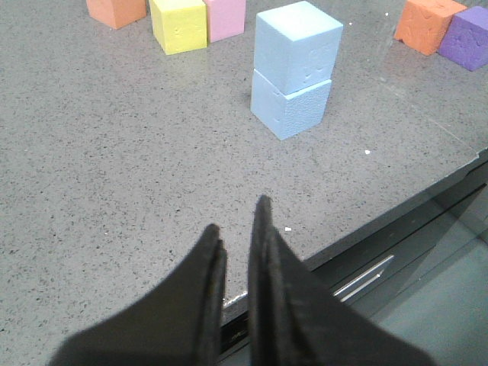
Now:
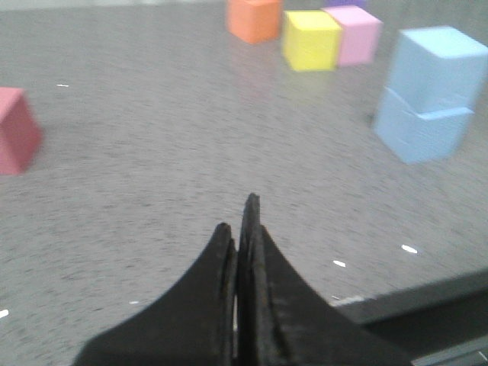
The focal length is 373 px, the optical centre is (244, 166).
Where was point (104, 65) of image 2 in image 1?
out of view
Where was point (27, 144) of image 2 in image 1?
out of view
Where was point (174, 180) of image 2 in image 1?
[43, 210]
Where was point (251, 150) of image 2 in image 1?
[127, 157]
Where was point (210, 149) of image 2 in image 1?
[82, 164]
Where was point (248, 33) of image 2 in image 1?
[111, 16]
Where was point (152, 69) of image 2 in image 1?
[4, 78]
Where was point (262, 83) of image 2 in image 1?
[133, 75]
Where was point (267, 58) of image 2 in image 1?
[136, 43]
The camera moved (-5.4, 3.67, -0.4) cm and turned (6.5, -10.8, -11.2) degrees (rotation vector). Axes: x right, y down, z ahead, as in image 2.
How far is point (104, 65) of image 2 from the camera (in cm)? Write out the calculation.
In image 1: out of view, so can't triangulate
Depth by eye: about 53.3 cm
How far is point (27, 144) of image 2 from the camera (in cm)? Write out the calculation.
In image 1: out of view, so can't triangulate
Depth by eye: about 37.3 cm
